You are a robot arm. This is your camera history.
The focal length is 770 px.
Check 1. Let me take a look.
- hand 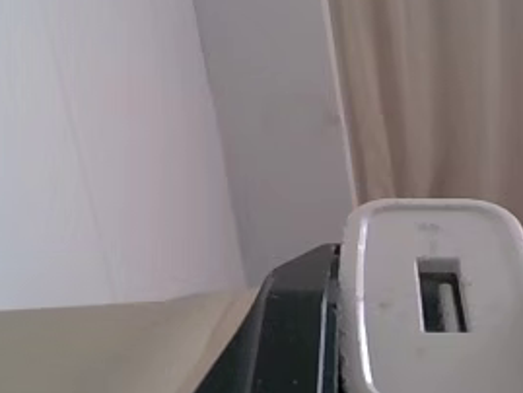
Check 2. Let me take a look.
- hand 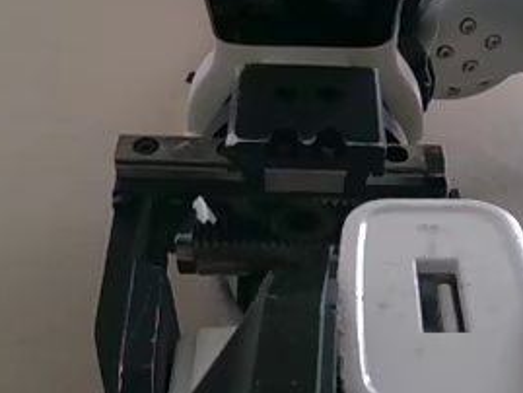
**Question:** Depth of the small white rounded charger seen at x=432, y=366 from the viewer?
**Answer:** Depth: 7.5 cm.

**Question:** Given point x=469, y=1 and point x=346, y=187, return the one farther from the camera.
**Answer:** Point x=469, y=1 is the more distant one.

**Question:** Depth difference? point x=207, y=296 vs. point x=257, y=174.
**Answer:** Close to 5.6 cm.

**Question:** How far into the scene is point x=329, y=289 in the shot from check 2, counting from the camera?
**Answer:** Depth: 8.3 cm.

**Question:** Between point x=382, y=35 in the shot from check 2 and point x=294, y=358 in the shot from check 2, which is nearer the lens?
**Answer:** Point x=294, y=358 in the shot from check 2 sits closer.

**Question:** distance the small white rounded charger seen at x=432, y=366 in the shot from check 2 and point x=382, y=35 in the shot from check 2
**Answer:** Estimated: 11.5 cm.

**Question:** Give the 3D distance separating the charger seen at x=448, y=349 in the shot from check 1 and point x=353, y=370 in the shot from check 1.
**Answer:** It comes to 1.0 cm.

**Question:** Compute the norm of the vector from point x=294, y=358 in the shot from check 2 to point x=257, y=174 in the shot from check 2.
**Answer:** approx 11.2 cm

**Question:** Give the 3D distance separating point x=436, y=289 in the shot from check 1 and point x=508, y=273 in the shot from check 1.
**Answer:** Straight line: 0.8 cm.

